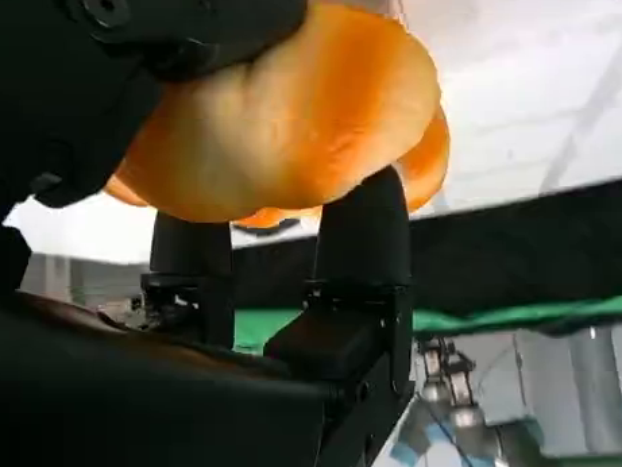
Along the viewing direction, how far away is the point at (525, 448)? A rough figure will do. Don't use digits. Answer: One hundred nine centimetres
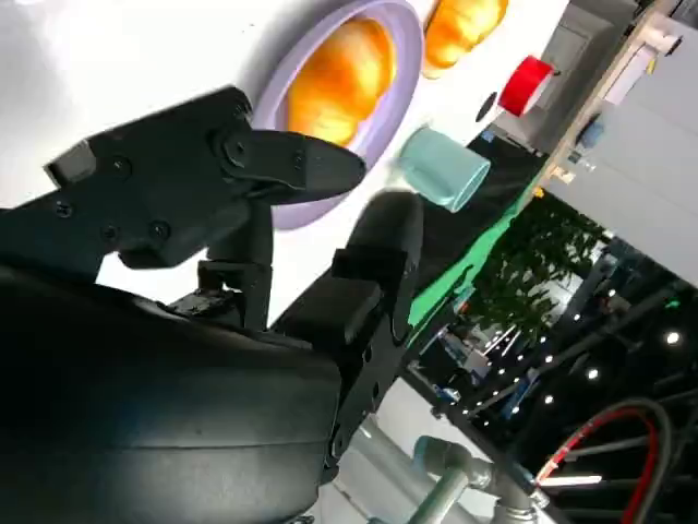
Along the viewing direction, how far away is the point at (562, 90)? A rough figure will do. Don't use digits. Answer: One hundred eighty-eight centimetres
